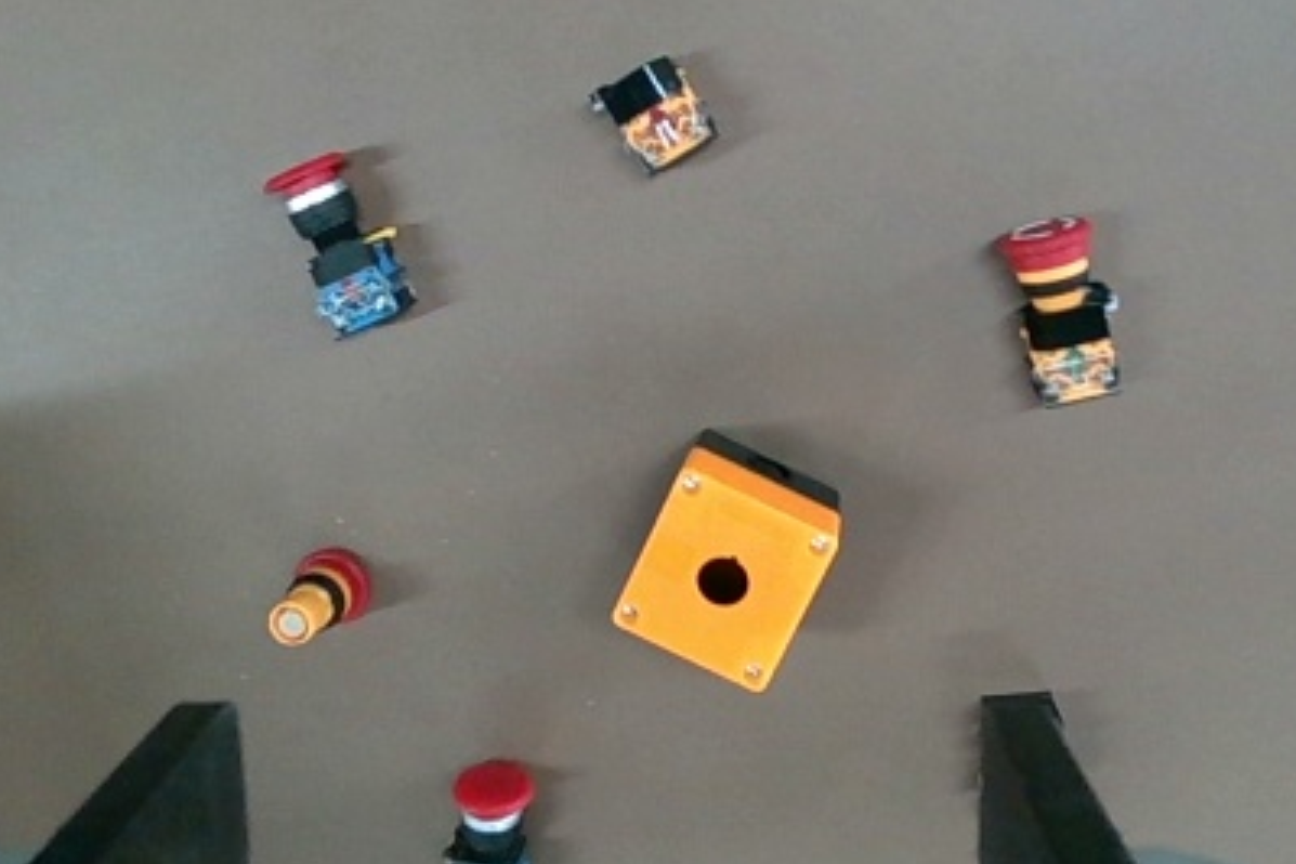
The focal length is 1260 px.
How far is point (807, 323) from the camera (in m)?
0.563
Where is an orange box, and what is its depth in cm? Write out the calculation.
Position in the image: (742, 547)
Edge pixels: (654, 523), (809, 598)
Span in the image = √((809 - 654)² + (598 - 523)²) = 172 px
Actual span ≈ 7.1 cm
Depth = focal length · actual span / span in the image = 1260 · 7.1 / 172 = 52.0 cm
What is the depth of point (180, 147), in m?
0.584
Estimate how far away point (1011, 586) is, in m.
0.574
